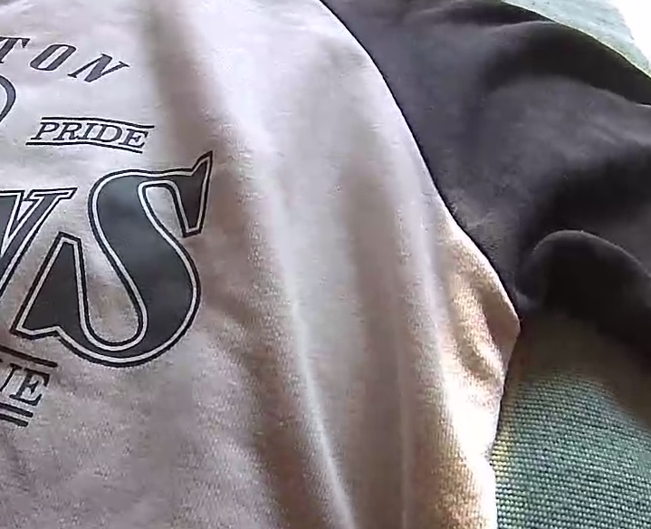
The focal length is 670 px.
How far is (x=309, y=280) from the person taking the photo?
0.172 m

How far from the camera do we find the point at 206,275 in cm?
16.9

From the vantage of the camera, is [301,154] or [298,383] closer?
[298,383]

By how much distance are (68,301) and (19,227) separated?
2.9 cm

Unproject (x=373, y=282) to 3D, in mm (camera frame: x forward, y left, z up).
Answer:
(175, -12, -4)

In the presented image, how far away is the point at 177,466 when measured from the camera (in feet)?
0.456

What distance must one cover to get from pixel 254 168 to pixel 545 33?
0.553 feet

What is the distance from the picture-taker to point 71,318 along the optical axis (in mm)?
157

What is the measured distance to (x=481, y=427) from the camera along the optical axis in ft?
0.510

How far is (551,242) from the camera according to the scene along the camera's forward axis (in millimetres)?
187

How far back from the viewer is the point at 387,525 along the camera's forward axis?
138 millimetres

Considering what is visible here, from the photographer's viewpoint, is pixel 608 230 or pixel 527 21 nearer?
pixel 608 230

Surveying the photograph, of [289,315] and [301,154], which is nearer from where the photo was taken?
[289,315]

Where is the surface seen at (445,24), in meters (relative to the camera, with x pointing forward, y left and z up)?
(0.280, -0.056, 0.105)

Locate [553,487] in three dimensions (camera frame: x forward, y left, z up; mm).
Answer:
(151, -57, -50)

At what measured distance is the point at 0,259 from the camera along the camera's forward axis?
6.34 inches

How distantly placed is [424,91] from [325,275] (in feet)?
0.320

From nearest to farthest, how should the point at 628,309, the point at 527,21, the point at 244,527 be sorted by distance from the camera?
the point at 244,527
the point at 628,309
the point at 527,21

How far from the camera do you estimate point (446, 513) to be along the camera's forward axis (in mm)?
139

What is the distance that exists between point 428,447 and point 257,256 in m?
0.065

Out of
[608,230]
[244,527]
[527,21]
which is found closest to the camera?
[244,527]

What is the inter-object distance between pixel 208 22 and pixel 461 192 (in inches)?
4.80

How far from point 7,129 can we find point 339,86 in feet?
0.369
